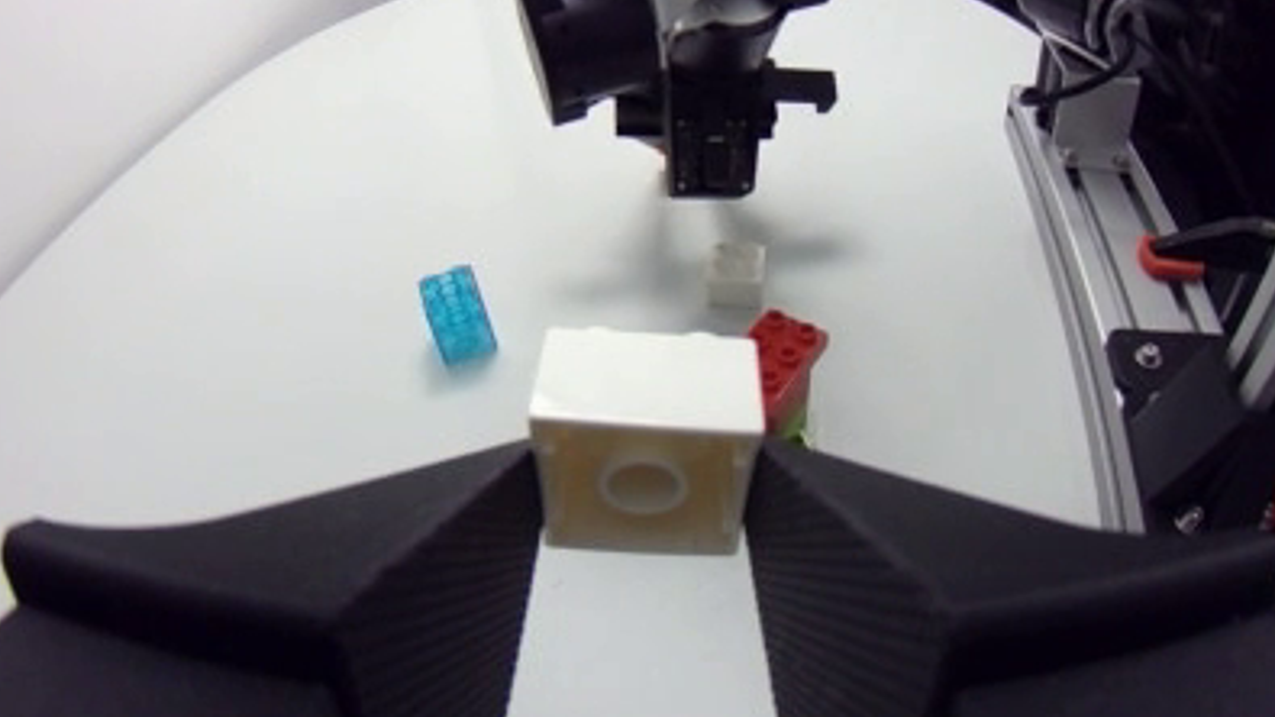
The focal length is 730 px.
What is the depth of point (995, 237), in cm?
42.6
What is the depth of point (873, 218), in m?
0.456
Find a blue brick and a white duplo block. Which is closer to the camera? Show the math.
Blue brick: pixel (453, 301), depth ≈ 37.9 cm
White duplo block: pixel (647, 408), depth ≈ 9.6 cm
Compare the depths: 9.6 < 37.9
Closer: white duplo block
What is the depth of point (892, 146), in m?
0.520
